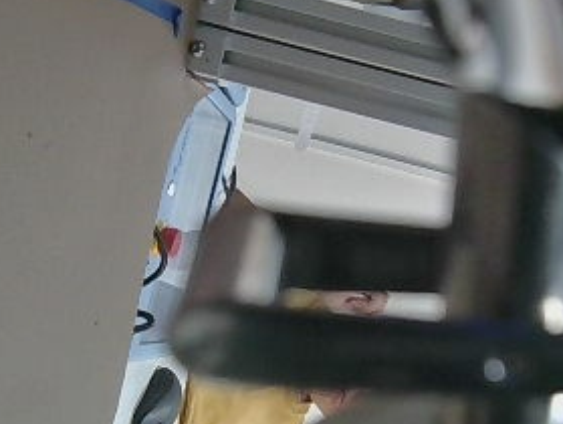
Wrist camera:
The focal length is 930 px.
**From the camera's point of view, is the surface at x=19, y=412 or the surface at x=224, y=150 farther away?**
surface at x=224, y=150

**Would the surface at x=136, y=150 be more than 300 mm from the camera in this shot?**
Yes.

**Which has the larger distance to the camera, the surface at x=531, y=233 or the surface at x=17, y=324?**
surface at x=17, y=324

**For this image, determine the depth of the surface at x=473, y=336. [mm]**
115

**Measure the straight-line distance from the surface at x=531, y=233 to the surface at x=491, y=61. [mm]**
23

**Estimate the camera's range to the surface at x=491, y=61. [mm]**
120

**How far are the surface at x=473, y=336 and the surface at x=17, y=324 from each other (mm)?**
371

